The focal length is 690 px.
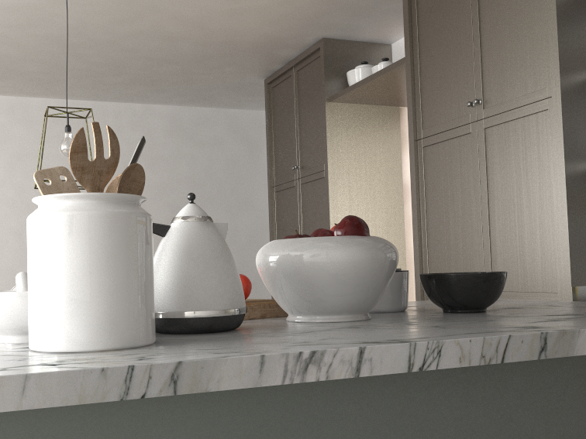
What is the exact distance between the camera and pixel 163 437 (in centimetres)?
84

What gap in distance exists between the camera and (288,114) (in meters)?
5.25

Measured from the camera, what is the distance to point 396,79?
416 centimetres

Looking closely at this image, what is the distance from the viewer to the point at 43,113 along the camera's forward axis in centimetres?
584

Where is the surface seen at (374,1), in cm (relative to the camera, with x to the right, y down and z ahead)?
(47, -128, 409)

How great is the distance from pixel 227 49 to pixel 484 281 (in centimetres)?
380

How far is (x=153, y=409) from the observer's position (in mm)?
833

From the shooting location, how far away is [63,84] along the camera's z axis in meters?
5.48

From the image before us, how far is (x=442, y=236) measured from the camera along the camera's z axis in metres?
3.53

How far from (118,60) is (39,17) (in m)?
0.93

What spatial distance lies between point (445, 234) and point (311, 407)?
270 centimetres

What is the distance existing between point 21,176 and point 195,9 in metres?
2.55

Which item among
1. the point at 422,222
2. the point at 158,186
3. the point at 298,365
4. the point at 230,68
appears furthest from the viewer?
the point at 158,186

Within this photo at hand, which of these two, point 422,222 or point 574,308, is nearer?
point 574,308

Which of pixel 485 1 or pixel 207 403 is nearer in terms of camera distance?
pixel 207 403

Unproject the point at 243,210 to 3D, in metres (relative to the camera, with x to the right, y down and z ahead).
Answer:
(-0.48, -0.08, 6.54)

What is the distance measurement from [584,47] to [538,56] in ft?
0.57

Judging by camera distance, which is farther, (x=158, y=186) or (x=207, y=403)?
(x=158, y=186)

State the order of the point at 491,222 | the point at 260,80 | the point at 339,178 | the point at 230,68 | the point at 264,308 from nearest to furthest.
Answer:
the point at 264,308 < the point at 491,222 < the point at 339,178 < the point at 230,68 < the point at 260,80

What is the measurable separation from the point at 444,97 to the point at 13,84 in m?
3.56

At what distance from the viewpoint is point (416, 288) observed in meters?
3.68

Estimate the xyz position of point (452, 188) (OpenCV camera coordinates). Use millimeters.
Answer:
(785, -152, 3460)

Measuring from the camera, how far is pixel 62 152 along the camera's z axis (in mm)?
3280
